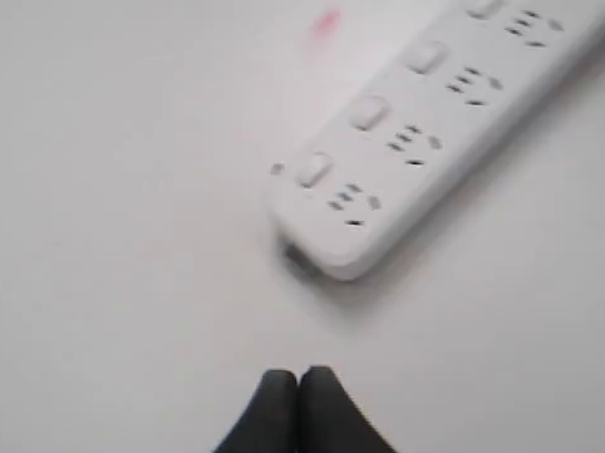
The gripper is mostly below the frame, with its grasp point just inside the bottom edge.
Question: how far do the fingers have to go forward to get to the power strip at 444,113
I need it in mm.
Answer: About 212 mm

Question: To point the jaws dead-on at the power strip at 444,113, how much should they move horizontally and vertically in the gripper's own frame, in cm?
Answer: 7.4 cm to the right / 3.8 cm up

